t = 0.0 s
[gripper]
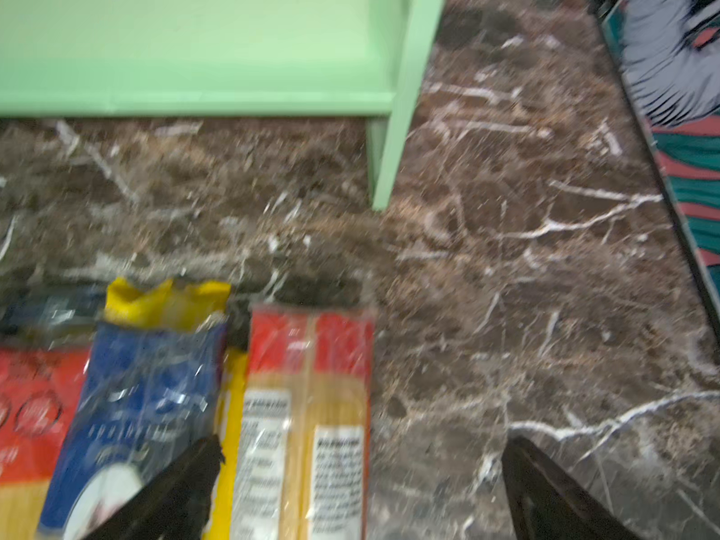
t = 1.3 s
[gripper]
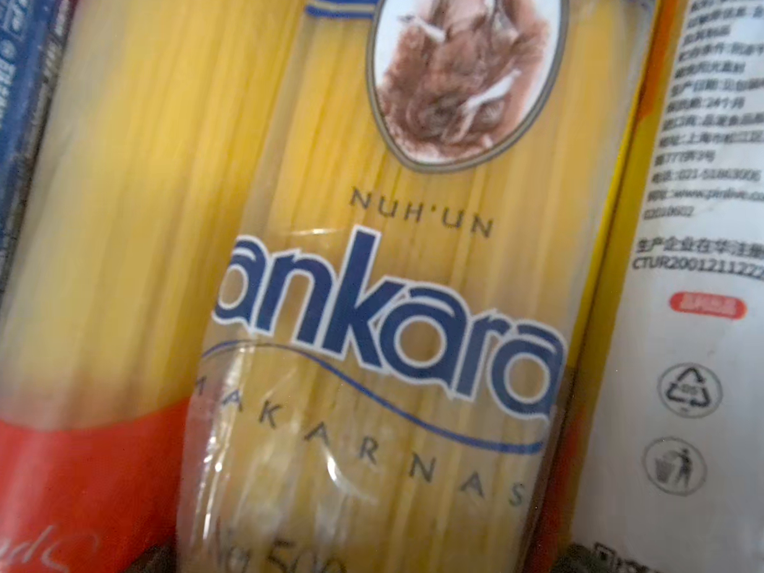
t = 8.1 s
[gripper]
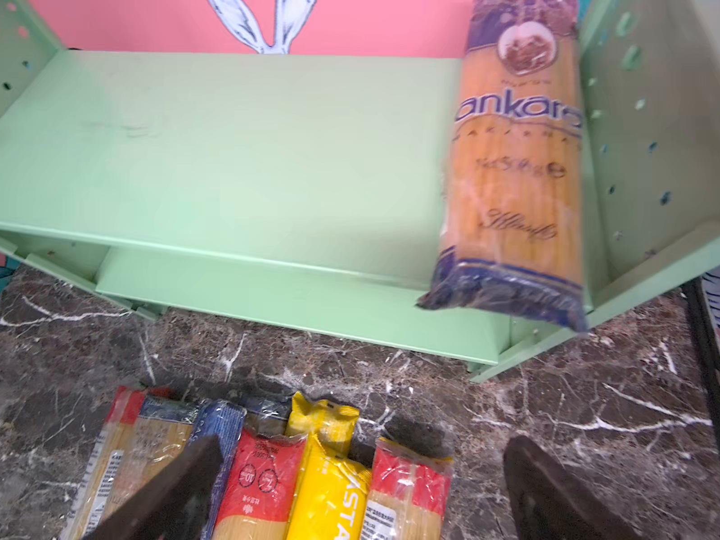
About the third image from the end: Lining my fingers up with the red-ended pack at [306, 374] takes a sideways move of 3 centimeters left.
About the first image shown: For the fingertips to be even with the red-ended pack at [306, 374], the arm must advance 8 centimeters.
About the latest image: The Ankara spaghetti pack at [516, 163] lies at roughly 16 centimeters from the camera.
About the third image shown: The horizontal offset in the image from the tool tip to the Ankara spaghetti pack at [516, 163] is 8 centimeters right.
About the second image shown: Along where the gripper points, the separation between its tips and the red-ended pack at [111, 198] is 4 centimeters.
